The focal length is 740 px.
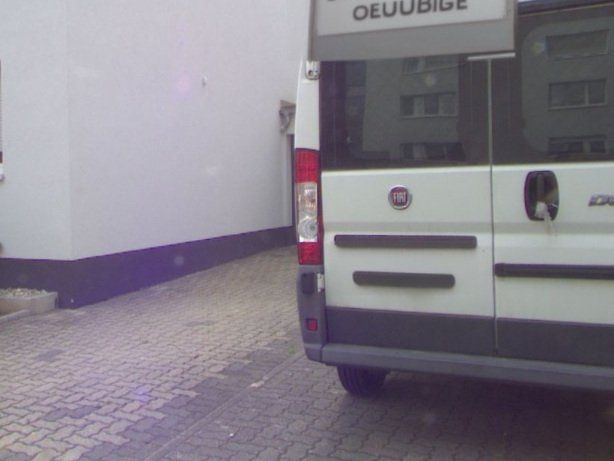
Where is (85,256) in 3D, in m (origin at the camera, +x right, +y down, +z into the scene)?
(-2.46, 0.29, 7.89)

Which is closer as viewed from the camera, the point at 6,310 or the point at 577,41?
the point at 577,41

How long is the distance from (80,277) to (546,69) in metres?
5.57

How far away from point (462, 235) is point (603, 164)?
0.67m

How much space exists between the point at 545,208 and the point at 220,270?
7.61 m

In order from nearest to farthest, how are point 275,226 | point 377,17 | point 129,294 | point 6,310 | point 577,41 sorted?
point 577,41, point 377,17, point 6,310, point 129,294, point 275,226

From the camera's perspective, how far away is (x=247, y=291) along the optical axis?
909cm

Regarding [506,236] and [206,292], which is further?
[206,292]

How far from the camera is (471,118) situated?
370 centimetres

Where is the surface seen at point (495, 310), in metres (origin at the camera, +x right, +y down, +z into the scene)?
(0.86, 0.36, 3.79)

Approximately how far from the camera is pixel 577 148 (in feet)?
11.8

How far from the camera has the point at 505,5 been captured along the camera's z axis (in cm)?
371

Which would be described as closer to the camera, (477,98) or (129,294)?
(477,98)

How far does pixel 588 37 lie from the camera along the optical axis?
357cm

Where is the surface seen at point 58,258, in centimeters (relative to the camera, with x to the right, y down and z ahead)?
(-272, 32, 774)

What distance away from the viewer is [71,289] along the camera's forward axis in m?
7.69

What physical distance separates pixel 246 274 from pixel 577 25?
7.33 meters

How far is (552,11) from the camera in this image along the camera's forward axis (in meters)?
3.64

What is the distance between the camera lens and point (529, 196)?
3717mm

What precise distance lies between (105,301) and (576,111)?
19.7 feet

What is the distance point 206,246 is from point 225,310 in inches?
119

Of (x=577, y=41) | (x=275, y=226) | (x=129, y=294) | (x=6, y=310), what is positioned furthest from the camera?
(x=275, y=226)

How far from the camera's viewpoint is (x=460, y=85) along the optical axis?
12.3ft
